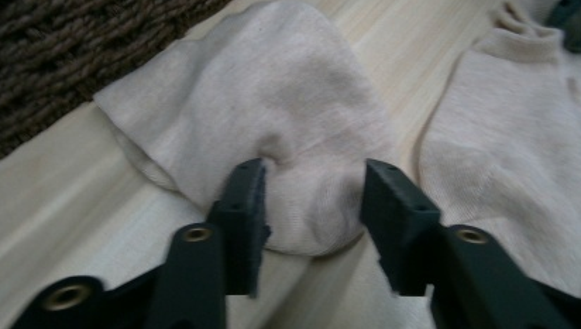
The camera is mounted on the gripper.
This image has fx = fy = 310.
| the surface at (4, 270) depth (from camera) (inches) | 4.0 |
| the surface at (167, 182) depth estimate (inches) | 4.6 |
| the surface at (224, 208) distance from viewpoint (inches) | 2.7 |
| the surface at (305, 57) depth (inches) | 4.3 |
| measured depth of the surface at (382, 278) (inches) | 4.2 |
